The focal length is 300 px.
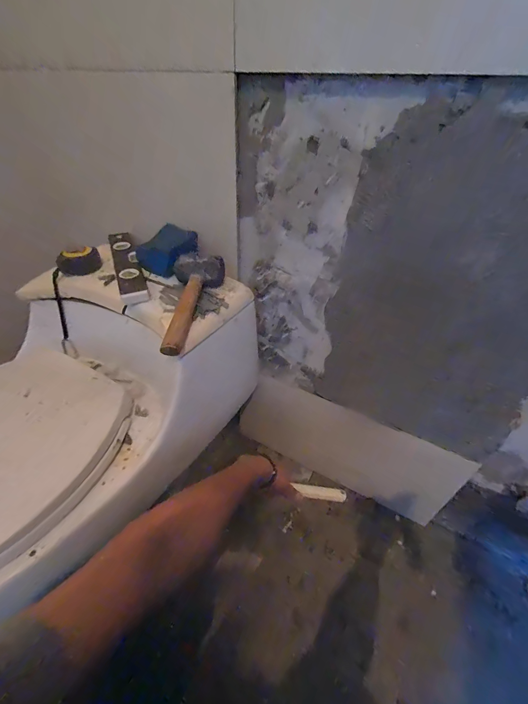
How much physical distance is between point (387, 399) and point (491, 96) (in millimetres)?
520

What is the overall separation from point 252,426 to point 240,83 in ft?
2.574

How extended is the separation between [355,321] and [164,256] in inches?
16.26

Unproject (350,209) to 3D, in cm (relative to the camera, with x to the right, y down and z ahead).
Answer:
(14.5, -24.0, 50.5)

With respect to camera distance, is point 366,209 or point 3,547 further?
point 366,209

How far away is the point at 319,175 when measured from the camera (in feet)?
1.625

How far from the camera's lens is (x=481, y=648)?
63.4 centimetres

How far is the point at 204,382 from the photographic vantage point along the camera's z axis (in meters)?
0.584

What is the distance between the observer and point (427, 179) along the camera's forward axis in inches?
16.99

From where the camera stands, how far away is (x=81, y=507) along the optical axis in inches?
17.55

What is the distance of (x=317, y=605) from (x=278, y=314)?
2.381 feet

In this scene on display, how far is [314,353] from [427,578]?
618 mm

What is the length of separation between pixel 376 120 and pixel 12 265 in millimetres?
660

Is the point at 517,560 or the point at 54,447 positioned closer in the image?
the point at 54,447

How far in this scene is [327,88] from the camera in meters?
0.427

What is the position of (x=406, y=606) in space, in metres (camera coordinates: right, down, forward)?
(0.351, 0.626, 0.736)

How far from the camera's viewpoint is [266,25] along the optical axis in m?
0.448

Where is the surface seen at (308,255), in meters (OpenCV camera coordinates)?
(0.087, -0.187, 0.582)

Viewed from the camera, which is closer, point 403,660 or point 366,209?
point 366,209

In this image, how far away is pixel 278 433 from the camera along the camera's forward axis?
930 mm

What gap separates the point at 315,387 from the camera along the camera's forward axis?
30.24 inches

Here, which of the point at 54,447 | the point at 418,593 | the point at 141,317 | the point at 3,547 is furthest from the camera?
the point at 418,593

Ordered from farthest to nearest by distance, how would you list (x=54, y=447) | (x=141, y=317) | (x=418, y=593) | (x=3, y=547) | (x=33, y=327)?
1. (x=418, y=593)
2. (x=33, y=327)
3. (x=141, y=317)
4. (x=54, y=447)
5. (x=3, y=547)
